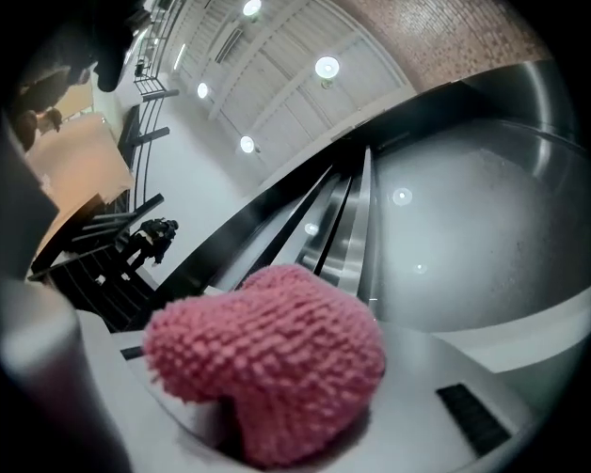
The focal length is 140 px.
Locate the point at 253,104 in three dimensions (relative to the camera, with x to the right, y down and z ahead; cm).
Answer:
(-131.5, -414.6, 339.5)

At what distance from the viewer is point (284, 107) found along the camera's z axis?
323.1 cm

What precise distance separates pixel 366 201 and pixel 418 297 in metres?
0.175

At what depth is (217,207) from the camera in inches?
153.13

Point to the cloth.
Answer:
(277, 362)

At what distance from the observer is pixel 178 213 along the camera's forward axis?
3105mm

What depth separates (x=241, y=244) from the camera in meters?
1.080

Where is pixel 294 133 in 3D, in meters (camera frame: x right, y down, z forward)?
(-0.040, -3.080, 3.662)

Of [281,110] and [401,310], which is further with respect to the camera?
[281,110]

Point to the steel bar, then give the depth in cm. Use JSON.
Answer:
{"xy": [356, 230], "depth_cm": 19.4}

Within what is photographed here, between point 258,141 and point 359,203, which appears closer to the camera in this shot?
point 359,203

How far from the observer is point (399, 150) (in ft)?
1.963

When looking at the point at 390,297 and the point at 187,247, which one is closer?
the point at 390,297

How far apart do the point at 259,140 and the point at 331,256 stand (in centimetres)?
522.0

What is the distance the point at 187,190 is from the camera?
3.345m

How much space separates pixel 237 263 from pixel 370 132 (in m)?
1.157

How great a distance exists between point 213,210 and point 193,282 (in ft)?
11.813

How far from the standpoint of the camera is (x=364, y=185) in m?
0.289

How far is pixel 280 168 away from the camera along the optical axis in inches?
169.06
